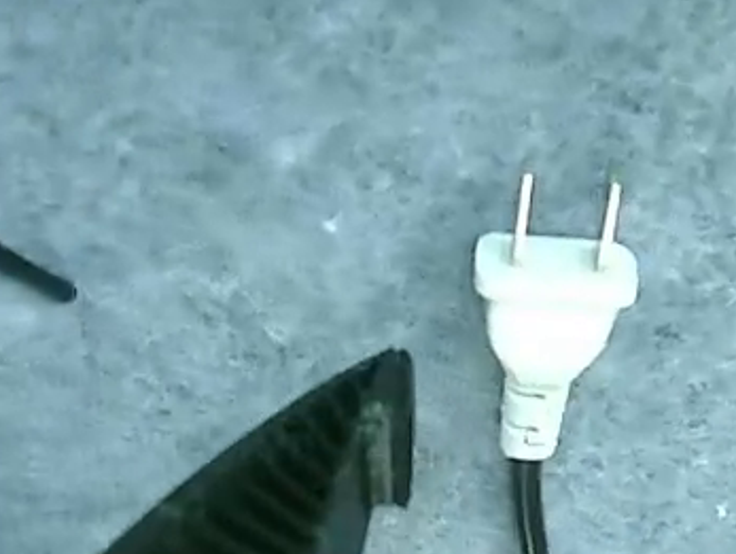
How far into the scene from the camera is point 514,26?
0.13 m

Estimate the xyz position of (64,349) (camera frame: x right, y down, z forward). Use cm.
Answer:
(-4.9, 1.1, 16.4)

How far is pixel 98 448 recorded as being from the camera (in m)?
0.17

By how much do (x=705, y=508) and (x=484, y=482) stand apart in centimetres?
4.0

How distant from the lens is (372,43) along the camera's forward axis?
13.6cm

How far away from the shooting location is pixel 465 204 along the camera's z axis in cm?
14.6

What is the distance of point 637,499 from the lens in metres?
0.17

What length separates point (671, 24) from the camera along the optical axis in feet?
0.43

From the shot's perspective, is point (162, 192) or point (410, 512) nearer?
point (162, 192)

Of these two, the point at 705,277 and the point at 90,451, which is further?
the point at 90,451

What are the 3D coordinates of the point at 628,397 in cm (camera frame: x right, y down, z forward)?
(4.4, 2.1, 16.0)

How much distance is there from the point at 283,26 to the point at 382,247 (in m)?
0.04

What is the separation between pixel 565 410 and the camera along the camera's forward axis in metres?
0.16

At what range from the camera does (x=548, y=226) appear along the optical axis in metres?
0.15

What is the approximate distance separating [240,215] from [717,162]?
7.4 cm

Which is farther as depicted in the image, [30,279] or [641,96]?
[30,279]

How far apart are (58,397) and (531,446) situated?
79 millimetres
